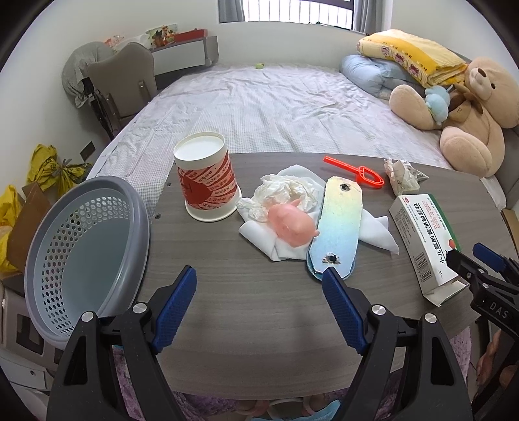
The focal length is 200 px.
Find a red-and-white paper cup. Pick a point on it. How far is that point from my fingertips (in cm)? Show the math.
Where the fingertips would meet: at (259, 268), depth ≈ 13.1 cm
Red-and-white paper cup: at (211, 192), depth ≈ 19.7 cm
Forward = object depth - fingertip depth = 19.7 - 13.1 = 6.6 cm
Right of the fingertips ≈ -4.9 cm
Down from the fingertips ≈ -6.0 cm
Straight-line distance = √(forward² + right² + down²) = √(6.6² + (-4.9)² + (-6.0)²) = 10.2 cm
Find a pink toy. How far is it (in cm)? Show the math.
Pixel: (292, 225)
Edge pixels: (280, 204), (304, 244)
Size in the image = √((304 - 280)² + (244 - 204)²) = 47 px
Physical size ≈ 4.5 cm
Distance from the camera = focal length × physical size / size in the image = 200 × 4.5 / 47 = 19.1 cm
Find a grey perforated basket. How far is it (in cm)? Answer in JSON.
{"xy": [110, 234], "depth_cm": 31.7}
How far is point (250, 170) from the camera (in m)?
0.277
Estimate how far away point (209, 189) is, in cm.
19.4
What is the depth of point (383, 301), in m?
0.162
